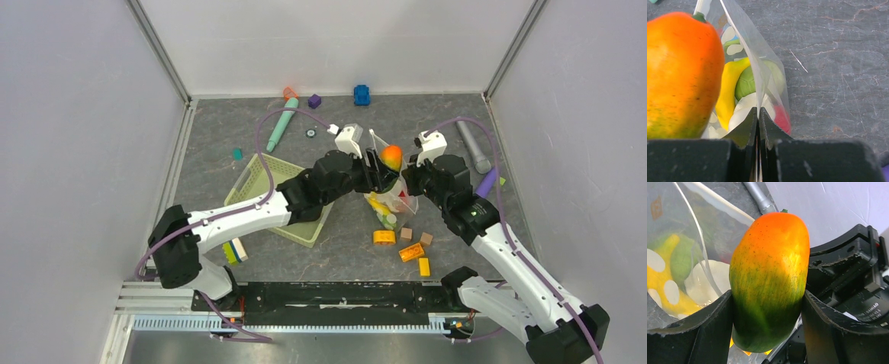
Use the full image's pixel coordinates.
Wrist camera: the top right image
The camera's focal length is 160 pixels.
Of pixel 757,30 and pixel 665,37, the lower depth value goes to pixel 665,37.
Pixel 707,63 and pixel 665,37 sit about 0.8 in from each other.
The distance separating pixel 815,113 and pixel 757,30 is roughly 9.4 in.
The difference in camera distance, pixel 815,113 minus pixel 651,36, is 10.9 in.
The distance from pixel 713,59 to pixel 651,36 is 1.1 in.
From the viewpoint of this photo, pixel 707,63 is 3.2 in away.
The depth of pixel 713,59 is 3.3 in.
